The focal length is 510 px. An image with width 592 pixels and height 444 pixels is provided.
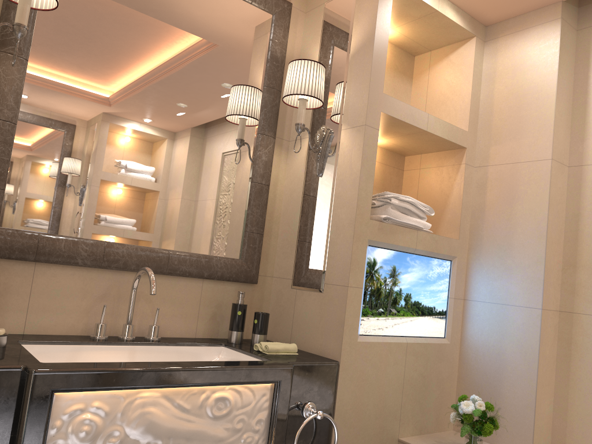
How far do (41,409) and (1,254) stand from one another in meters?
0.63

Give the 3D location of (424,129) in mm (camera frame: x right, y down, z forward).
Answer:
(563, -408, 2252)

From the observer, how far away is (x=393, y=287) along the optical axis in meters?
2.15

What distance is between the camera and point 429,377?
2.26 m

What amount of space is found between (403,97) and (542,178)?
2.84 ft

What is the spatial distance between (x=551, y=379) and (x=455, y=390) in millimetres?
415

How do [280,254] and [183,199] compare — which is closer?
[183,199]

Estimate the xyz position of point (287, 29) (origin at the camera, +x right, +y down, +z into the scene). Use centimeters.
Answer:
(-4, -89, 236)

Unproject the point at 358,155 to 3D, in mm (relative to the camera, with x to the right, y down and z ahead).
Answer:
(248, -264, 2030)

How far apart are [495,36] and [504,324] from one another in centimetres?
139

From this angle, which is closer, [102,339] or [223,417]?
[223,417]

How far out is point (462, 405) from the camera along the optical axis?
6.59 feet

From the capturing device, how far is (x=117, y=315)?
191 cm

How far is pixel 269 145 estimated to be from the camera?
2293 millimetres

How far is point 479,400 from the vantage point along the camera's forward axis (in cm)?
202

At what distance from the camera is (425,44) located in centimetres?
265

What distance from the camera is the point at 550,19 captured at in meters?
2.30

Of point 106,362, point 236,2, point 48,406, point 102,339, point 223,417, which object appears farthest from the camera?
point 236,2

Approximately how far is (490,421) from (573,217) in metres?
0.95

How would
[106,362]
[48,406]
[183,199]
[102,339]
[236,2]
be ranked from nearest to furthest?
[48,406]
[106,362]
[102,339]
[183,199]
[236,2]

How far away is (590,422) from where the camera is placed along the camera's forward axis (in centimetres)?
206

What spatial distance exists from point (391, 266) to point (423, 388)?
1.88 ft

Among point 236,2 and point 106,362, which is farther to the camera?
point 236,2
